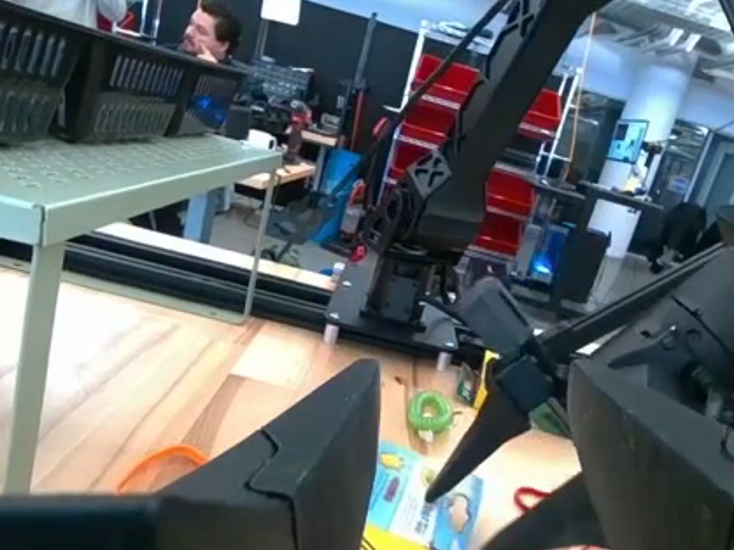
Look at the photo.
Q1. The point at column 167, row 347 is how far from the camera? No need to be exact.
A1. 44 centimetres

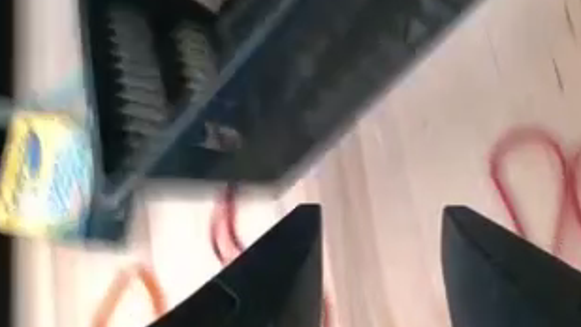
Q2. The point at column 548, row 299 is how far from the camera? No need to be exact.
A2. 7 centimetres

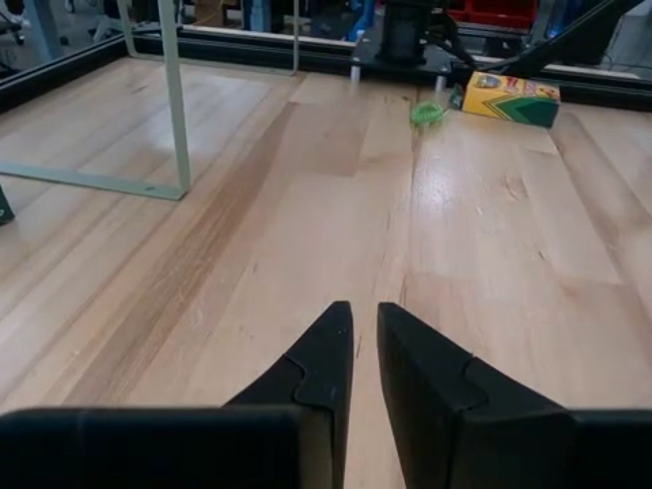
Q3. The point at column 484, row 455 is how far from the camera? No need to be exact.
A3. 5 centimetres

